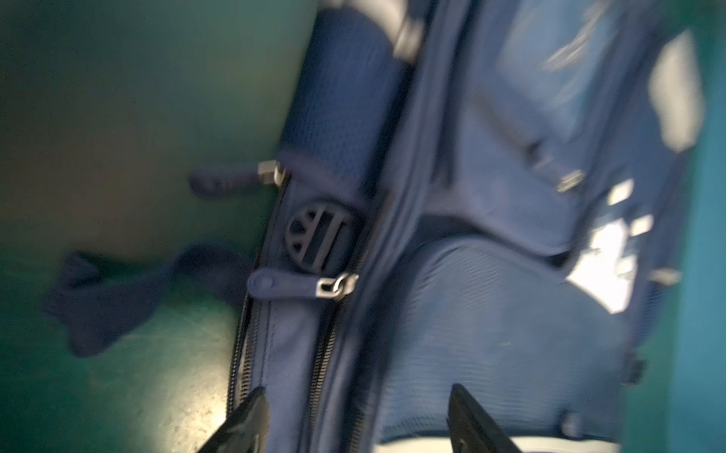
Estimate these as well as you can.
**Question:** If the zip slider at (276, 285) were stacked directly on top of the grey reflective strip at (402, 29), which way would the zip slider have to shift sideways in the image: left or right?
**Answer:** Right

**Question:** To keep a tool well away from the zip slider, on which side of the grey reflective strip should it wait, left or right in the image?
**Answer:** Right

